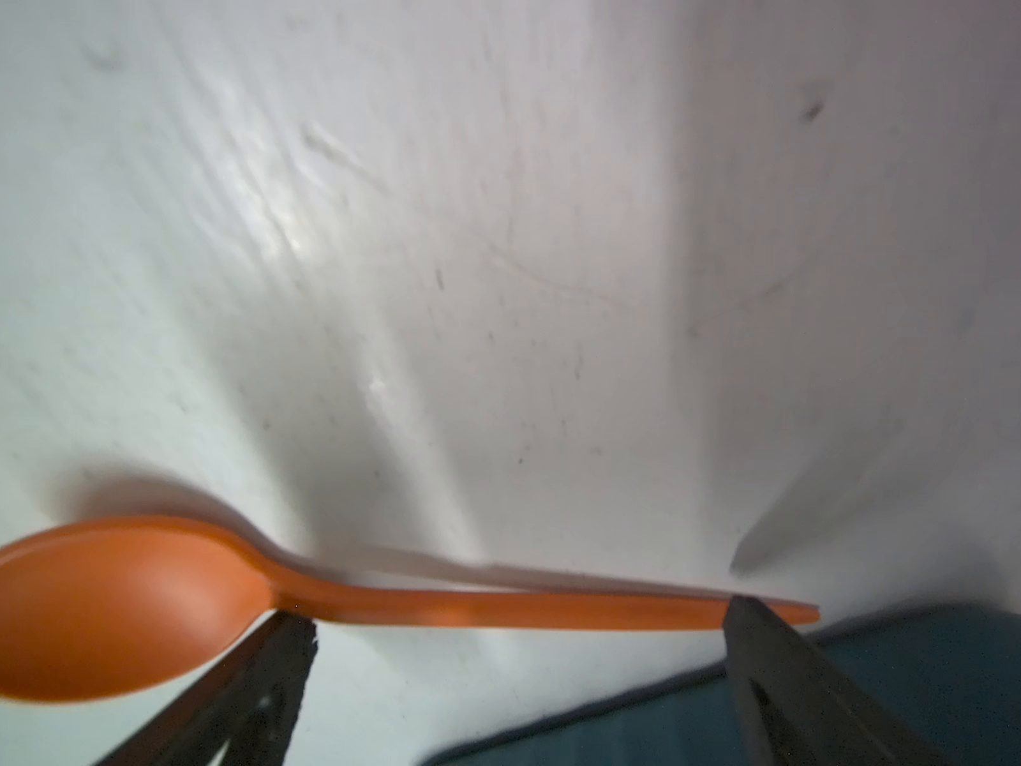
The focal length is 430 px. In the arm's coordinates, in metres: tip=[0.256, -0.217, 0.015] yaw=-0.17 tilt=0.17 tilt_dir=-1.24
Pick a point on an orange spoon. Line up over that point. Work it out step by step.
Orange spoon: pixel (97, 608)
Spot straight below the gripper: (523, 596)
Gap right in the image ~ -0.082 m
Gap up in the image ~ 0.015 m, after correcting for the viewing angle (in raw pixels, the point is below the landing spot)
Image right, in the arm's axes = (cos(yaw), sin(yaw)) = (cos(-0.17), sin(-0.17)) = (0.986, -0.169)
Image up, in the arm's axes = (-sin(yaw), cos(yaw)) = (0.169, 0.986)
Move = gap right * image right + gap up * image up = -0.082 * (0.986, -0.169) + 0.015 * (0.169, 0.986) = (-0.078, 0.029) m
Target = tip + move = (0.256, -0.217) + (-0.078, 0.029) = (0.178, -0.188) m
Length of the move = sqrt((-0.078)**2 + 0.029**2) = 0.083 m
Lined up already (within 0.02 m)? 0.083 >= 0.02, so no
